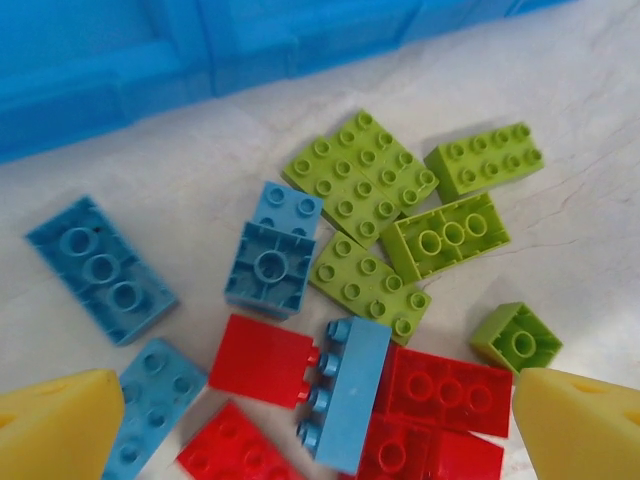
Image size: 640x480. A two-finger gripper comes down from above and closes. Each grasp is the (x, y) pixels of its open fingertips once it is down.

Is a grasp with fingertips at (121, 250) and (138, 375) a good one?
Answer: No

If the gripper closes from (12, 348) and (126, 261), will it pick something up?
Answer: No

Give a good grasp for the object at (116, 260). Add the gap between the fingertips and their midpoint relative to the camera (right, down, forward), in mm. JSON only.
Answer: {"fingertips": [[62, 311], [159, 239]], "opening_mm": 54, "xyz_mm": [-96, 16, 187]}

